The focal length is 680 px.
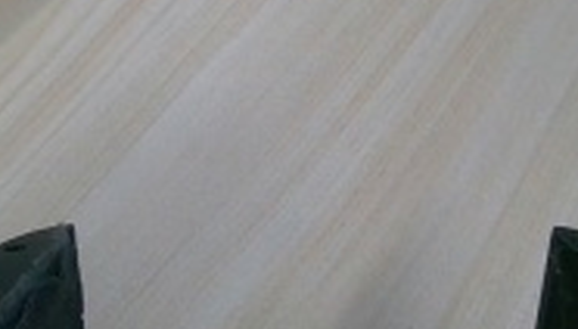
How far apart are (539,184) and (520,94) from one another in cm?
2.7

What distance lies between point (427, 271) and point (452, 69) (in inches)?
2.34

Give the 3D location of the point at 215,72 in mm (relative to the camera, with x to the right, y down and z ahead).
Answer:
(-19, -24, 178)

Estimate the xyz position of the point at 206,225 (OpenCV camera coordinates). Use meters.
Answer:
(-0.019, 0.014, 0.156)

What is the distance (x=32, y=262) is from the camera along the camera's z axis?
8.0 cm

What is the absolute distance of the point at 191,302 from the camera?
147 millimetres

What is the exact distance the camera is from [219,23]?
186mm

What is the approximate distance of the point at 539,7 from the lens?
20.1cm

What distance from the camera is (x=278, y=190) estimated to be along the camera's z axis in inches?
6.41

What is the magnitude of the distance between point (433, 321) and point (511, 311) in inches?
0.73

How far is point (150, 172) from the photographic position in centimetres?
16.2

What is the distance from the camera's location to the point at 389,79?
0.600 ft

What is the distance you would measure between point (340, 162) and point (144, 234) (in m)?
0.051

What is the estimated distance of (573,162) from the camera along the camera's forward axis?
17.6 centimetres

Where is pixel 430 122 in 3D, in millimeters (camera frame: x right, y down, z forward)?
(36, -10, 177)

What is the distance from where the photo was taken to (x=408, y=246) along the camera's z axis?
15.9 cm
